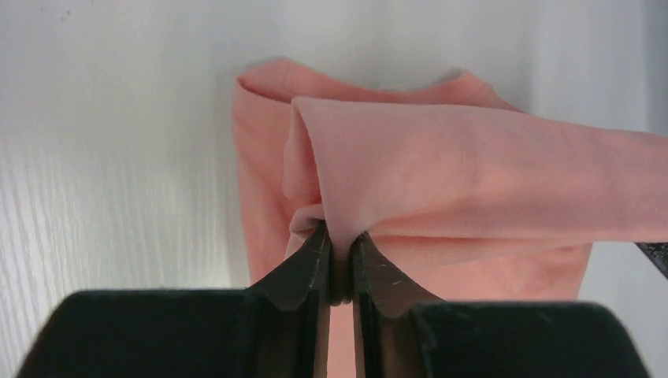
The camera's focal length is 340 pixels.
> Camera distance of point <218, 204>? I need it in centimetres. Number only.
21.9
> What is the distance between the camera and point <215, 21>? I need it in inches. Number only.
8.0
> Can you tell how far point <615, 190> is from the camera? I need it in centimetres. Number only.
17.3
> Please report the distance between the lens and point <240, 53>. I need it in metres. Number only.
0.210
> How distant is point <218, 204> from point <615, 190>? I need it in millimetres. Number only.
225
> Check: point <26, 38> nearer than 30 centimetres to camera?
Yes
